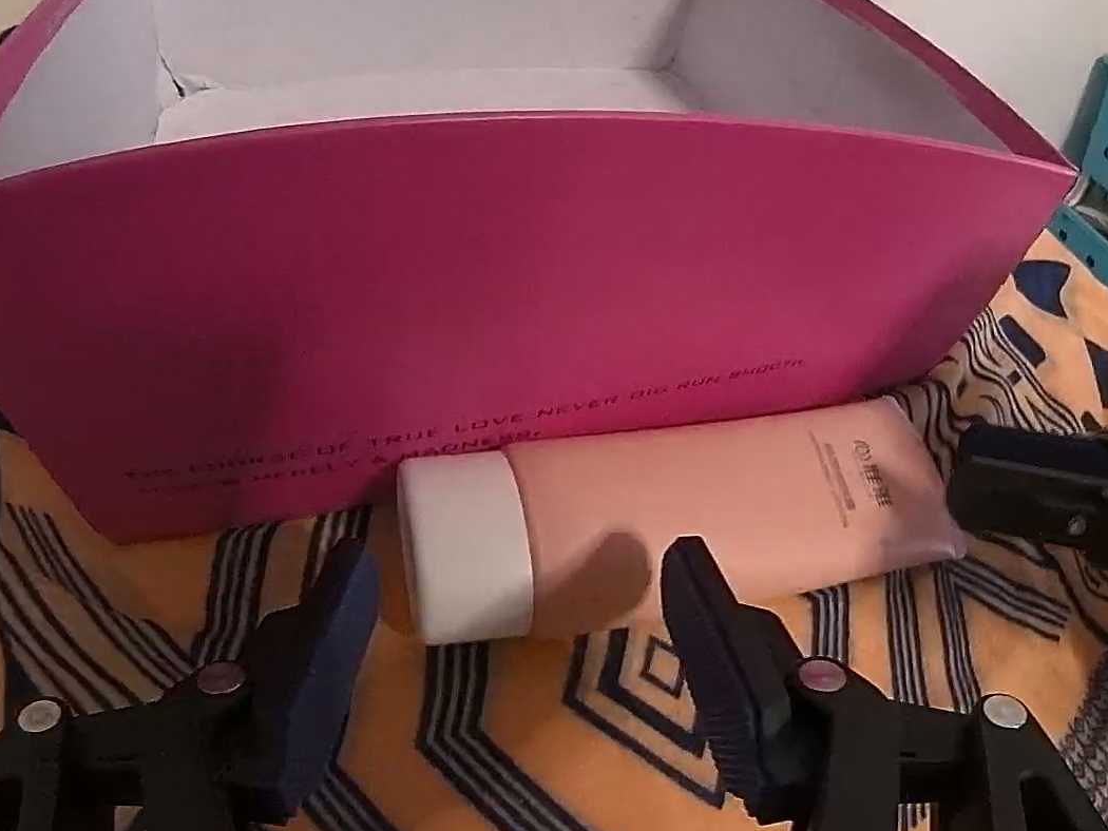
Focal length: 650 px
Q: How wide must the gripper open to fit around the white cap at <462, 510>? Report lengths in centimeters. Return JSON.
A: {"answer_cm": 2.5}
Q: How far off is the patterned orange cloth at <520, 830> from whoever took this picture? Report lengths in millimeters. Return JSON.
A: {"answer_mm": 113}
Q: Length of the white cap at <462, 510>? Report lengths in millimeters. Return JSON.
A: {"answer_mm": 40}
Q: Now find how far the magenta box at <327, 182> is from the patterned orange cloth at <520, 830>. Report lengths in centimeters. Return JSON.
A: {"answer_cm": 12.7}
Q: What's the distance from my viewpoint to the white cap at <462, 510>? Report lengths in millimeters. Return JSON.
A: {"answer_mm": 129}
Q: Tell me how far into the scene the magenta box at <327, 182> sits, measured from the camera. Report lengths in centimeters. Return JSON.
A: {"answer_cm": 8.3}
